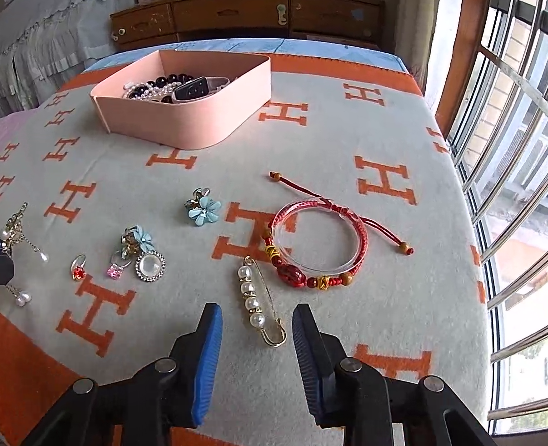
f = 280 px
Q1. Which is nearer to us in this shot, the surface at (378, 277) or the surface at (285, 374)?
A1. The surface at (285, 374) is closer to the camera.

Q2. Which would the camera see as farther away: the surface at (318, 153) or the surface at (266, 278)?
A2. The surface at (318, 153).

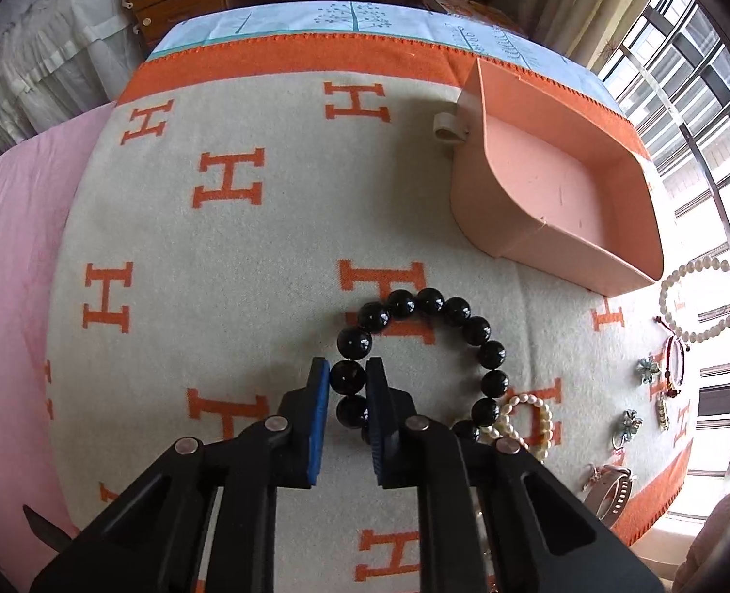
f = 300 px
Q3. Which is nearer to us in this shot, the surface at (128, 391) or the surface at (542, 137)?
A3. The surface at (128, 391) is closer to the camera.

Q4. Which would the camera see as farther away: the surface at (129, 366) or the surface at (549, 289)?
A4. The surface at (549, 289).

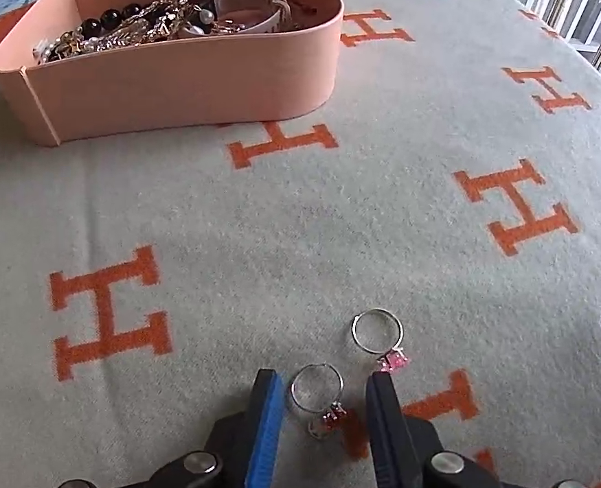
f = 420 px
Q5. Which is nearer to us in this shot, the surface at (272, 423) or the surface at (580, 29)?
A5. The surface at (272, 423) is closer to the camera.

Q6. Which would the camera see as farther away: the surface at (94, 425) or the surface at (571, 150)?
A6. The surface at (571, 150).

